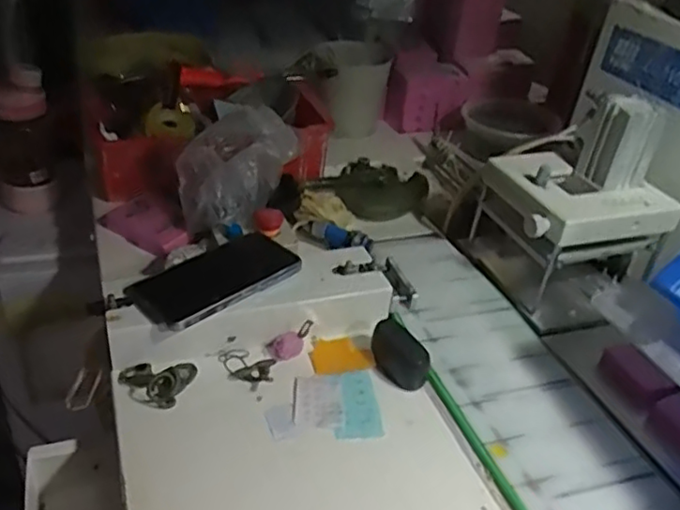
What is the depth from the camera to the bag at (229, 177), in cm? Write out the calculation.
Edge pixels: (246, 105), (246, 228)
True size across the view ≈ 12.9 cm
Size in the image = 228 - 105 = 123 px
Focal length ≈ 640 px
Distance = focal length × true size / size in the image = 640 × 12.9 / 123 = 67.1 cm
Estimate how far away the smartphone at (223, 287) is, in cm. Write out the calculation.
Edge pixels: (142, 313), (288, 249)
True size across the view ≈ 14.5 cm
Size in the image = √((288 - 142)² + (313 - 249)²) = 159 px
Distance = focal length × true size / size in the image = 640 × 14.5 / 159 = 58.4 cm
